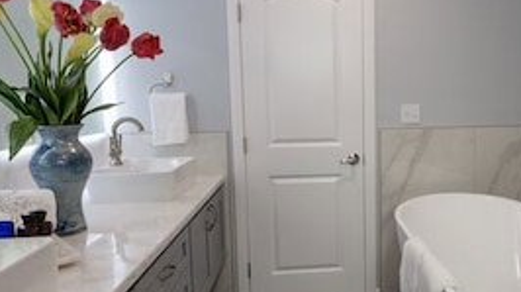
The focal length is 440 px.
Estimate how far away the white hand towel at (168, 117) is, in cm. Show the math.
Edges: (168, 88), (168, 146)
Real span ≈ 32.1 cm
Span in pixels = 146 - 88 = 58 px
Depth = focal length * real span / span in pixels = 440 * 32.1 / 58 = 243.5 cm
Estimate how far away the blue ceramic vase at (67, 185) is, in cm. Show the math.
Edges: (60, 125), (60, 235)
Real span ≈ 37.7 cm
Span in pixels = 235 - 125 = 110 px
Depth = focal length * real span / span in pixels = 440 * 37.7 / 110 = 150.8 cm
